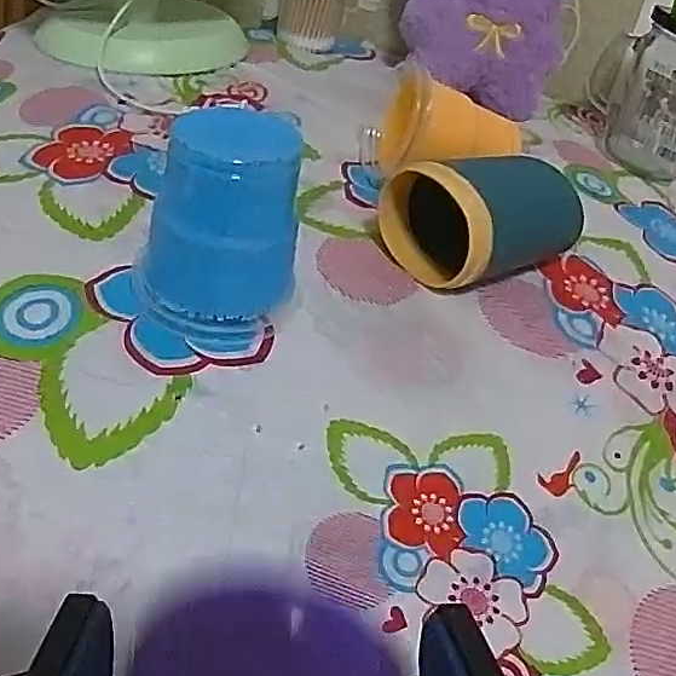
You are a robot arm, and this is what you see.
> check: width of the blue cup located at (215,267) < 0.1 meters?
Yes.
